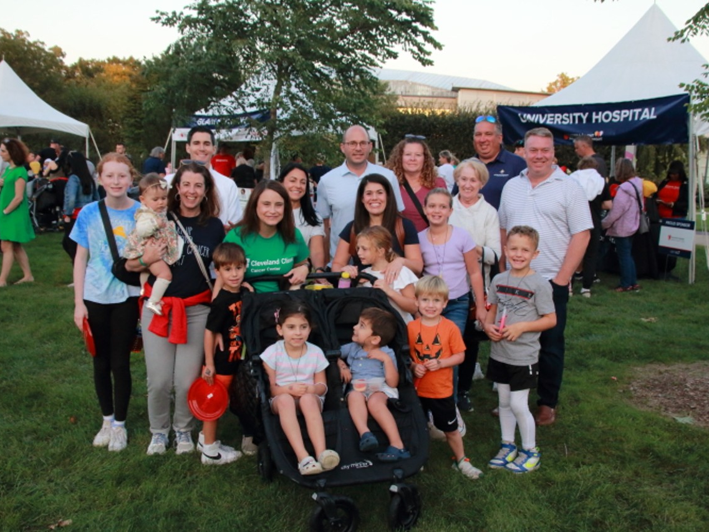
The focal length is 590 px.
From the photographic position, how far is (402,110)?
89.6ft

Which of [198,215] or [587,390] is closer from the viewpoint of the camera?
[198,215]

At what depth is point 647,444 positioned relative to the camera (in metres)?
3.88

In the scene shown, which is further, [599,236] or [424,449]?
[599,236]

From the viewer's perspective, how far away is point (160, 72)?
13.1 m

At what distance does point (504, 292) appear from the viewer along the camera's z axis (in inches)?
145

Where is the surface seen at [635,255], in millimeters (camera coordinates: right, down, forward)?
(4586, -173, 9673)

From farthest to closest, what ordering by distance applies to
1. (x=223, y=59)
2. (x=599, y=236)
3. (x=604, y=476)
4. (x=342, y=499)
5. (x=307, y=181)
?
(x=223, y=59)
(x=599, y=236)
(x=307, y=181)
(x=604, y=476)
(x=342, y=499)

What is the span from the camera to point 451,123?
25156 mm

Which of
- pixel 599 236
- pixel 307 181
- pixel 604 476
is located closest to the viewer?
pixel 604 476

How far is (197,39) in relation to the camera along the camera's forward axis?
12.1 meters

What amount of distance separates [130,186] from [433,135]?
22.7m

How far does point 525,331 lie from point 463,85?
51.8 metres

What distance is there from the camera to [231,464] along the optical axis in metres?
3.62

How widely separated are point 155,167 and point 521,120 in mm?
7034

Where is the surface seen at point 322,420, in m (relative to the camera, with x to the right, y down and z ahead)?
(-0.17, 0.79, 3.05)

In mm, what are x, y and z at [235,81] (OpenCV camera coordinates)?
(-2558, -3965, 12709)

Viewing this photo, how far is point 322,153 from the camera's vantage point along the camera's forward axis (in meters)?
12.7

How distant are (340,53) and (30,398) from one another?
1019 centimetres

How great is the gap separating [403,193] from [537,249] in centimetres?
110

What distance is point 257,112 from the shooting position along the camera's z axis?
12.8 meters

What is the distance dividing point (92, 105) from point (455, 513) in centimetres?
3790

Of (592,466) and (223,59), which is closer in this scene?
(592,466)
